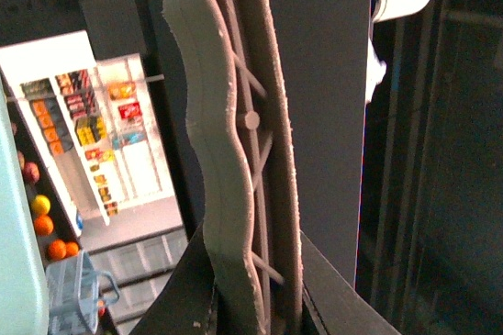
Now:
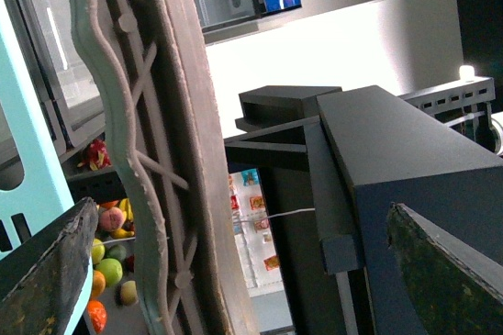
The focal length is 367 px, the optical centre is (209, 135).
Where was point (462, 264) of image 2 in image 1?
on the gripper
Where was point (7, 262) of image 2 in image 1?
on the gripper
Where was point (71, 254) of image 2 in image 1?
on the gripper
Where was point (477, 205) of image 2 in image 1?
out of view
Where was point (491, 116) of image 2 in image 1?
out of view
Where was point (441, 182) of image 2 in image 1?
out of view
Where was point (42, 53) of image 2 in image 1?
out of view
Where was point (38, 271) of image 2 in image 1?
on the gripper
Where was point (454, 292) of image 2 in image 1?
on the gripper
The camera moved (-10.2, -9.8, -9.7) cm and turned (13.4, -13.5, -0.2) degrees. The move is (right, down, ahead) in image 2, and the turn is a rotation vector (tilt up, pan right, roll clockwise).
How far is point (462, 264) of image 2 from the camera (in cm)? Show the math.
Match in image 1: it moves with the camera, so can't triangulate
Depth ≈ 7.3 cm
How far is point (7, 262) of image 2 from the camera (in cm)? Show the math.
Match in image 1: it moves with the camera, so can't triangulate
Depth ≈ 7.2 cm
